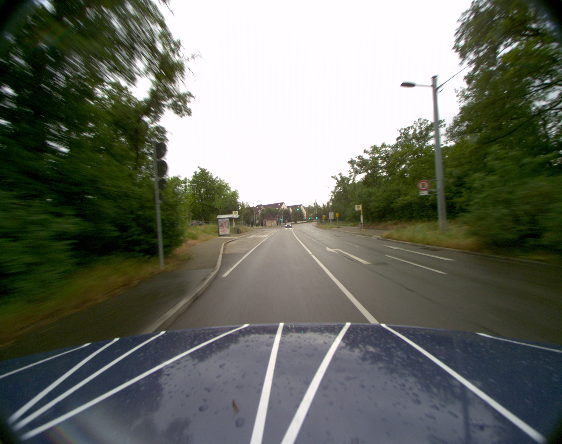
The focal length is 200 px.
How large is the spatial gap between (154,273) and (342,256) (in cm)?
739

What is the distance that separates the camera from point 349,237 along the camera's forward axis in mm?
17795

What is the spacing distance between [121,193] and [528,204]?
42.7ft

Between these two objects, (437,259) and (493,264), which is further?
(437,259)

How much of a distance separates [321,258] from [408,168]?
24887mm

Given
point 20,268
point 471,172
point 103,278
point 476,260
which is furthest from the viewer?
point 471,172

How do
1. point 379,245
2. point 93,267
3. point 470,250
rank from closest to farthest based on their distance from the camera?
point 93,267 → point 470,250 → point 379,245

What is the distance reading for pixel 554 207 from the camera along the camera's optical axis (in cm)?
621

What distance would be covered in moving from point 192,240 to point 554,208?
21.0m

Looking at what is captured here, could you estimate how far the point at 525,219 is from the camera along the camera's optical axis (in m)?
6.56

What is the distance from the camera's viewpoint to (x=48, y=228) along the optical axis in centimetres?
375

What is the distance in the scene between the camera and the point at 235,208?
110 feet

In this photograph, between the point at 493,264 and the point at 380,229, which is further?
the point at 380,229

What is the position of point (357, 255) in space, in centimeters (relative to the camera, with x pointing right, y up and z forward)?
(356, -147, 928)

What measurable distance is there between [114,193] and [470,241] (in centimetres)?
1293

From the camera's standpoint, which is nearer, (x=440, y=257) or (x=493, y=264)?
(x=493, y=264)

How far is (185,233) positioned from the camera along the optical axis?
8.34 m

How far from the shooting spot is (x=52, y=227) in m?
3.84

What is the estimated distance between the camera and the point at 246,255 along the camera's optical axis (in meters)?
10.4

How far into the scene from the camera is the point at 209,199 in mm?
34719

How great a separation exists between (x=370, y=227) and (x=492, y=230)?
2406 cm

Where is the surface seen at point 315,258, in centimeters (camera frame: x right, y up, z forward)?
(152, -156, 904)

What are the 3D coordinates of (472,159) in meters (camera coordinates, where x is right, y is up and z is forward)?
(16.58, 5.63, 17.17)
